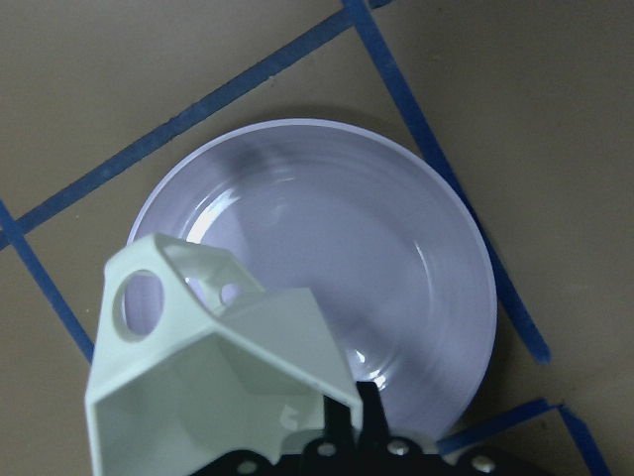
please estimate depth for the plate at x=396, y=249
249mm from the camera.
please estimate depth for the cup at x=213, y=383
204mm from the camera.
please estimate depth for the spot at x=559, y=138
234mm from the camera.
please estimate depth for the spot at x=277, y=152
241mm from the camera.
please estimate depth for the spot at x=323, y=169
244mm from the camera.
please estimate depth for the spot at x=321, y=103
244mm from the camera.
